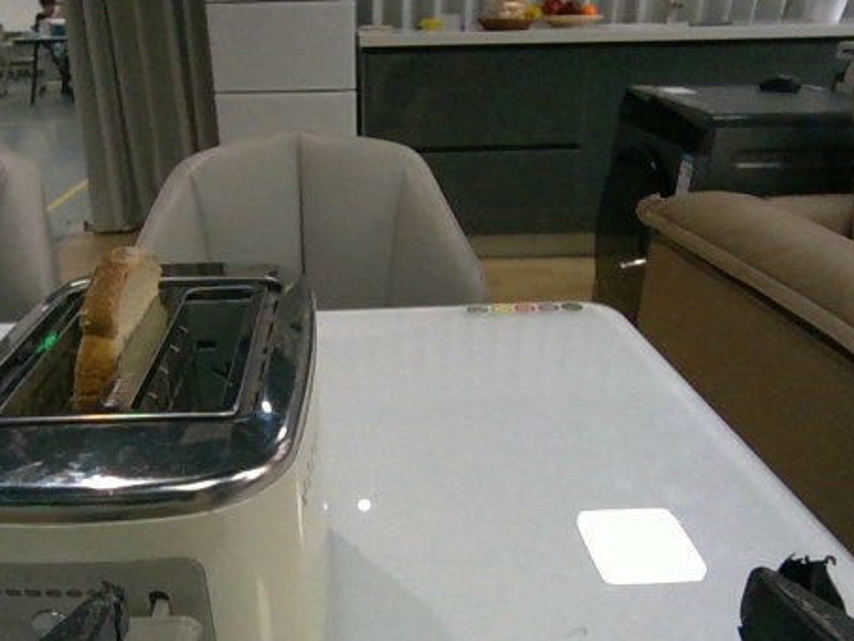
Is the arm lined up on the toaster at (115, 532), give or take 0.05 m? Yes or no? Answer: no
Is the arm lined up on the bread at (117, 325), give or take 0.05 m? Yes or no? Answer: no
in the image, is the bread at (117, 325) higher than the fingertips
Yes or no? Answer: yes
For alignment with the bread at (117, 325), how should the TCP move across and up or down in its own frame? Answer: 10.9 cm left; 5.9 cm down
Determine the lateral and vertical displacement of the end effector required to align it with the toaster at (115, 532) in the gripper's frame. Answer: 8.5 cm left; 8.9 cm down
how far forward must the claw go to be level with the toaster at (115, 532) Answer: 12.5 cm
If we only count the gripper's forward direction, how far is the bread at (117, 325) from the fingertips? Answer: 23.7 cm
